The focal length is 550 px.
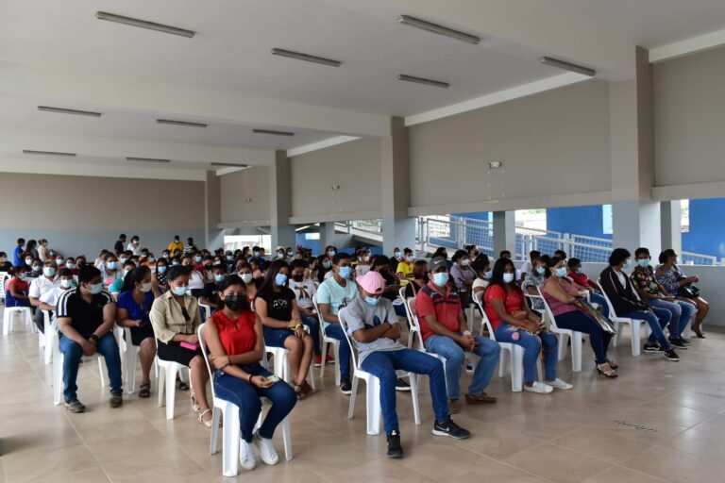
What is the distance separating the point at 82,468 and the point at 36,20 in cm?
538

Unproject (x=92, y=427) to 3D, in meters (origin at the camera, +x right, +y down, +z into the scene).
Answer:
(-1.88, 1.30, 3.80)

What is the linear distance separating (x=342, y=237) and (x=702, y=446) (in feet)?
46.6

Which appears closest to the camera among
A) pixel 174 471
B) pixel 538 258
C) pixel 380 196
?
pixel 174 471

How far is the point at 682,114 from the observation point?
7.59 metres

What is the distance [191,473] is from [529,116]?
8.11 meters

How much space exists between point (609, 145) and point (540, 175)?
128cm

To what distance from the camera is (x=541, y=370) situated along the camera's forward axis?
4.85m

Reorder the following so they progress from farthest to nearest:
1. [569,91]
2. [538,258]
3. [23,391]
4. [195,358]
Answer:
[569,91] > [538,258] > [23,391] > [195,358]

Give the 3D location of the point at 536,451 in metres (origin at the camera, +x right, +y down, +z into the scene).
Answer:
(1.04, 1.25, 3.26)

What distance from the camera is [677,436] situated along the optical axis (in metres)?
3.46

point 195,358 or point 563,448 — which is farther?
point 195,358

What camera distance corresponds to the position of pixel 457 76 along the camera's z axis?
8.80m

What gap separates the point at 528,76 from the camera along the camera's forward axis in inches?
347

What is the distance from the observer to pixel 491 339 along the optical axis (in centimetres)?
449

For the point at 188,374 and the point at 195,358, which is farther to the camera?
the point at 188,374

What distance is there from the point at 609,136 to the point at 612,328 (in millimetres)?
4165

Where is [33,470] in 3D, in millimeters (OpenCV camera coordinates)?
(-1880, 1308, 3115)

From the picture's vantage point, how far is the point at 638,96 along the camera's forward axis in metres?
7.62

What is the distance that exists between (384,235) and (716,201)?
7617 mm

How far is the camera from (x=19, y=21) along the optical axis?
627 centimetres

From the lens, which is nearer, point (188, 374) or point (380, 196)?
point (188, 374)

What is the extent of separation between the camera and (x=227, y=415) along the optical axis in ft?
10.0
